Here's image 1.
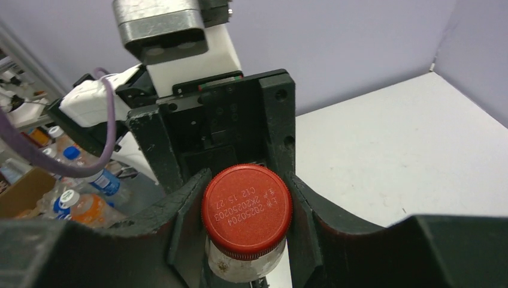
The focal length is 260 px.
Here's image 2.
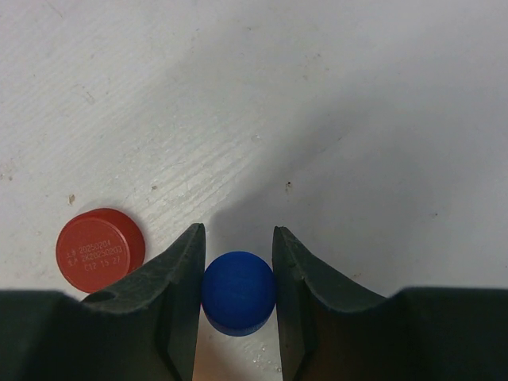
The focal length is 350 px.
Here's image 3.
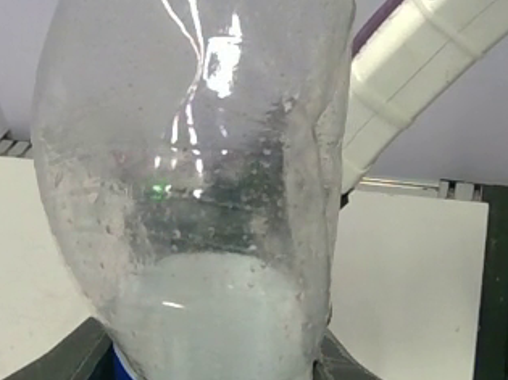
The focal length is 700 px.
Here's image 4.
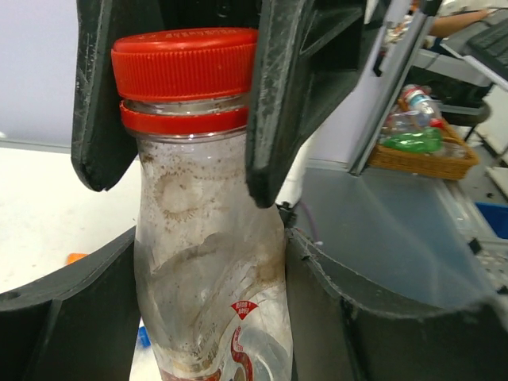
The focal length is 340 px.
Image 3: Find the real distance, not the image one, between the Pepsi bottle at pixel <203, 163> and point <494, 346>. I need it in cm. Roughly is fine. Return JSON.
{"value_cm": 63}
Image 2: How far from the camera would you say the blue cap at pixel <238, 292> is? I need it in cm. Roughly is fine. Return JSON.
{"value_cm": 12}
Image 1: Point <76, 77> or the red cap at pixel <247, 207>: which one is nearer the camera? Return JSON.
{"value": "red cap at pixel <247, 207>"}
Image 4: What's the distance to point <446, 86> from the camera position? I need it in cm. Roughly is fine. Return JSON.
{"value_cm": 129}
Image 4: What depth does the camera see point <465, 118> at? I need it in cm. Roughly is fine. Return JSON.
{"value_cm": 140}
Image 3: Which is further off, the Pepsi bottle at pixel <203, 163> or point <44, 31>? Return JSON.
{"value": "point <44, 31>"}
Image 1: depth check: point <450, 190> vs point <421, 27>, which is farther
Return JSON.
{"value": "point <421, 27>"}
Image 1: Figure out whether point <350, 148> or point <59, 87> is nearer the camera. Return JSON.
{"value": "point <59, 87>"}
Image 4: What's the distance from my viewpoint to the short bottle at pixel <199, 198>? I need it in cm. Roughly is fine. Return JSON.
{"value_cm": 10}
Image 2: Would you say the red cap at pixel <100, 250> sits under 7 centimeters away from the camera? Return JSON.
{"value": false}
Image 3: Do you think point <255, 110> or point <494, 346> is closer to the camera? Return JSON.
{"value": "point <255, 110>"}
